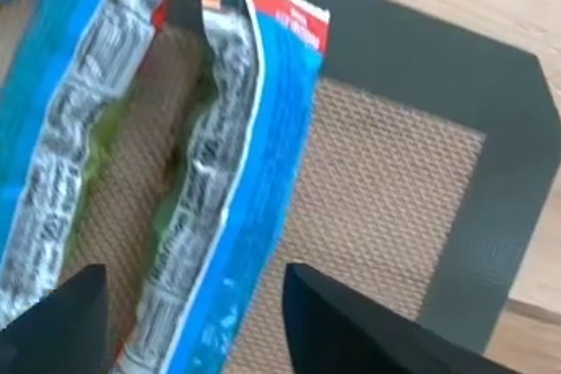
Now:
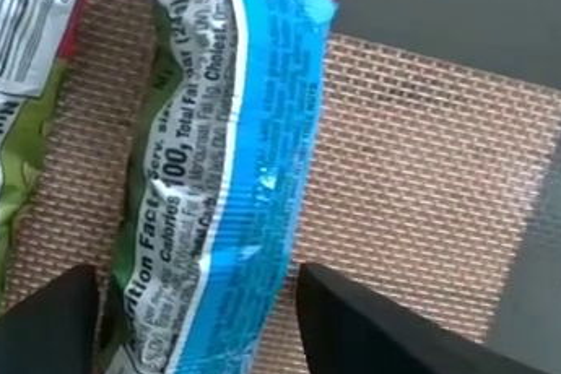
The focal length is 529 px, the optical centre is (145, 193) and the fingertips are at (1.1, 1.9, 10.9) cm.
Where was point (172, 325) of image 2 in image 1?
[197, 260]
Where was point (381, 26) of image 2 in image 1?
[356, 72]
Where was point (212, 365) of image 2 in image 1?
[224, 294]
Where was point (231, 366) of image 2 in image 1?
[237, 298]
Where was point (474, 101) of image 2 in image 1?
[415, 132]
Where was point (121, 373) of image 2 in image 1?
[153, 297]
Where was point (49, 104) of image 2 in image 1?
[123, 107]
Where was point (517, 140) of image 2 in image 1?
[446, 163]
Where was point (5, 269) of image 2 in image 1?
[82, 219]
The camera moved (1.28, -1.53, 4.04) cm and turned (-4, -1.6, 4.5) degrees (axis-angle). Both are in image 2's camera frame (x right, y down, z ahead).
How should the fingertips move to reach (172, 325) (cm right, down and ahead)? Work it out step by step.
In image 1: (197, 260)
Lens distortion: small
Without the rotation = (197, 260) rotated by (4, 1.6, -4.5) degrees = (215, 218)
Disparity in y = 218 − 325 = -107 px
Pixels from centre = 218 − 193 = 25 px
Depth = (focal length × move down − pixels from centre × move ahead) / disparity = (529 × (-1.53) − 25 × 4.04) / (-107) = (-809.37 − 101) / (-107) = -910.37 / (-107) = 8.5 cm
Right of the camera = (x − centre x) × depth / focal length = (172 − 145) × 8.5 / 529 = 0.4 cm
Down from the camera = (y − centre y) × depth / focal length = (325 − 193) × 8.5 / 529 = 2.1 cm
From the fingertips = (right, down, depth) − fingertips = (0.4, 2.1, 8.5) − (1.1, 1.9, 10.9) = (-0.7, 0.2, -2.4) cm
Would the fingertips close on that exact spot? yes
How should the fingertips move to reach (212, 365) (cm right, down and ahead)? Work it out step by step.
In image 1: (224, 294)
Lens distortion: small
Without the rotation = (224, 294) rotated by (4, 1.6, -4.5) degrees = (244, 250)
Disparity in y = 250 − 365 = -115 px
Pixels from centre = 250 − 193 = 57 px
Depth = (focal length × move down − pixels from centre × move ahead) / disparity = (529 × (-1.53) − 57 × 4.04) / (-115) = (-809.37 − 230.28) / (-115) = -1039.65 / (-115) = 9.0 cm
Right of the camera = (x − centre x) × depth / focal length = (212 − 145) × 9.0 / 529 = 1.1 cm
Down from the camera = (y − centre y) × depth / focal length = (365 − 193) × 9.0 / 529 = 2.9 cm
From the fingertips = (right, down, depth) − fingertips = (1.1, 2.9, 9.0) − (1.1, 1.9, 10.9) = (0.0, 1.0, -1.9) cm
Would the fingertips close on that exact spot? yes
